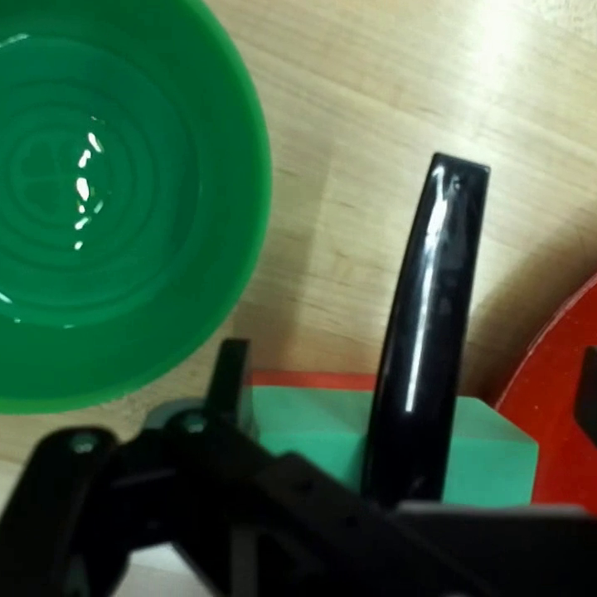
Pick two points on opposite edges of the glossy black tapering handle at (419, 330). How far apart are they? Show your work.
Actual span ≈ 1.9 cm
Endpoints: (387, 325), (465, 337)
Span in pixels = √((465 - 387)² + (337 - 325)²) = 79 px
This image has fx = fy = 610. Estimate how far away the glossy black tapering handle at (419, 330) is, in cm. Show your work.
Distance from the camera = focal length · actual span / span in pixels = 610 · 1.9 / 79 = 14.7 cm
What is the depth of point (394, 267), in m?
0.227
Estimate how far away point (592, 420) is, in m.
0.153
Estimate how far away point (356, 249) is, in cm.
22.3
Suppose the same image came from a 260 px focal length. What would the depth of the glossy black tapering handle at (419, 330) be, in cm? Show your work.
Distance from the camera = focal length · actual span / span in pixels = 260 · 1.9 / 79 = 6.3 cm
